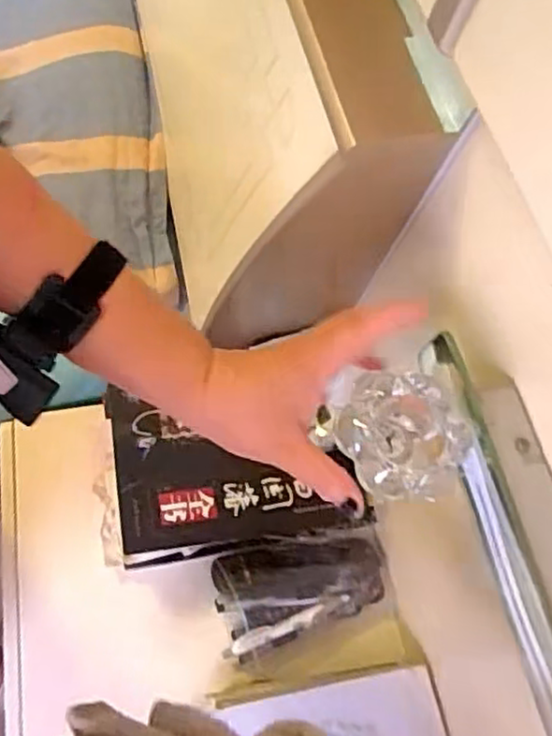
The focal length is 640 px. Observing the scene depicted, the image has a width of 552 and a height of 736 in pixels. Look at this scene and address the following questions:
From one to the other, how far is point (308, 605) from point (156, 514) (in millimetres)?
185

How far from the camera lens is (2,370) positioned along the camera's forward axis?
0.35m

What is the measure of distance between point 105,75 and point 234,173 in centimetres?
36.7

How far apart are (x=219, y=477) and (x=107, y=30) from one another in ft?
2.15

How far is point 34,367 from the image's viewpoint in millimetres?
358

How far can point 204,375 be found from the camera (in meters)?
0.38

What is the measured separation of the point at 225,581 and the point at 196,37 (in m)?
0.72

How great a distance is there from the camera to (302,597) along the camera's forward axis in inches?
29.53

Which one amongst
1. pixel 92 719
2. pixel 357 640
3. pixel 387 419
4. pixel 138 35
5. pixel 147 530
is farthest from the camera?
pixel 138 35

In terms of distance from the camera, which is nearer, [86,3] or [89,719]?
[89,719]

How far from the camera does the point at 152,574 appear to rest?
77.2 cm

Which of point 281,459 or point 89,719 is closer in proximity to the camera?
point 281,459

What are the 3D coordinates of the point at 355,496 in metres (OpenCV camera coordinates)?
(0.040, 0.066, 0.385)

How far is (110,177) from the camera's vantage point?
803 millimetres

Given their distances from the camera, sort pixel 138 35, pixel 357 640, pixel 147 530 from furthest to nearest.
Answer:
1. pixel 138 35
2. pixel 357 640
3. pixel 147 530

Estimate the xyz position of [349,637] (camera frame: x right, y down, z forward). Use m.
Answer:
(0.068, 0.272, 0.775)

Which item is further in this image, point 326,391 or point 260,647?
point 260,647

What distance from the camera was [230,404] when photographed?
0.38 meters

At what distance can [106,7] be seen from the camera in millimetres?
925

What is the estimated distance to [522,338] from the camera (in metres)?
0.45

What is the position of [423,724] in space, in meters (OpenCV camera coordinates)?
(0.125, 0.317, 0.711)

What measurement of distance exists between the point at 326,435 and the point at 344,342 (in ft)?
0.17

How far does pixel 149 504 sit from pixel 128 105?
1.745 ft
